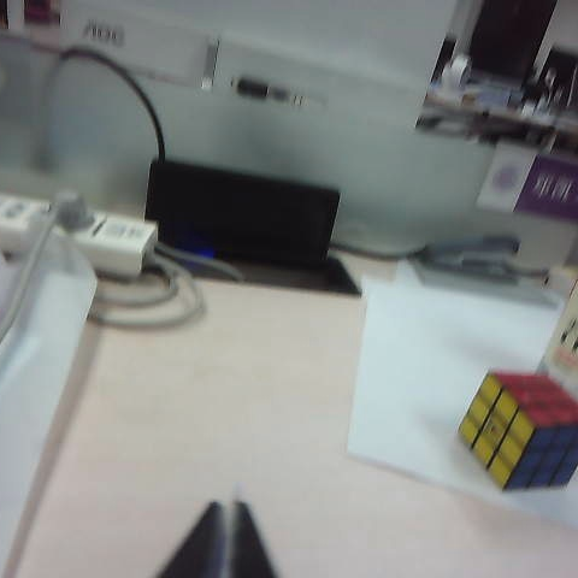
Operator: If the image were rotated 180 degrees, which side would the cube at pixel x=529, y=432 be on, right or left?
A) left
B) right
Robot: A
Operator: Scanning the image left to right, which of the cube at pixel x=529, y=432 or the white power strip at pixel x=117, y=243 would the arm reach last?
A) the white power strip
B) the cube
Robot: B
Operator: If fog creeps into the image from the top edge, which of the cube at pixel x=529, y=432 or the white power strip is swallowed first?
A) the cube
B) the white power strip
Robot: B
